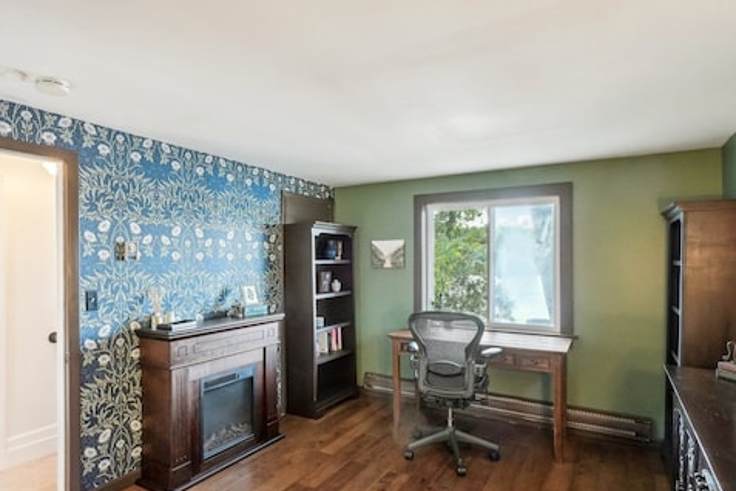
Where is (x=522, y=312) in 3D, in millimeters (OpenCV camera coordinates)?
(1402, 628, 4097)

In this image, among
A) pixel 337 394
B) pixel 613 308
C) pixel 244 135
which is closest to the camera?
pixel 244 135

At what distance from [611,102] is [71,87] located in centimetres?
275

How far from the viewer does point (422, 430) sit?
3.70m

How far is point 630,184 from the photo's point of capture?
3702mm

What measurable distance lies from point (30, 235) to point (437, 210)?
3.58 meters

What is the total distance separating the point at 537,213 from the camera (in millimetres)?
4076

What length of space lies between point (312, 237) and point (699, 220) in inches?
110

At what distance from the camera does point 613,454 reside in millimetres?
3323

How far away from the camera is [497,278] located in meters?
4.21

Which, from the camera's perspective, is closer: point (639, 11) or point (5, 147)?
point (639, 11)

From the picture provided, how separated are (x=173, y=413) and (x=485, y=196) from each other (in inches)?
126

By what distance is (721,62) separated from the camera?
2.03 m

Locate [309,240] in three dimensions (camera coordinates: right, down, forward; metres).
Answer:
(-0.56, -0.04, 4.05)

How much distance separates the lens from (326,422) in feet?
12.7

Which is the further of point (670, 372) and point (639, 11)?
point (670, 372)

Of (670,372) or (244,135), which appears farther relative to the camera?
(244,135)

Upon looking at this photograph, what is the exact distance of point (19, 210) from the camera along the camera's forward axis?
3.13 metres

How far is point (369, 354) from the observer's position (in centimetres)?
472

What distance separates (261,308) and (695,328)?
293 centimetres

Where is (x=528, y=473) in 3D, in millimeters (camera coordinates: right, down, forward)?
(1096, 1575, 3011)

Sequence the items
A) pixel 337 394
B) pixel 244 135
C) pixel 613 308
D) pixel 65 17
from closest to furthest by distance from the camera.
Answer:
pixel 65 17
pixel 244 135
pixel 613 308
pixel 337 394

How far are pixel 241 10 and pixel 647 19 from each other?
1.41 metres
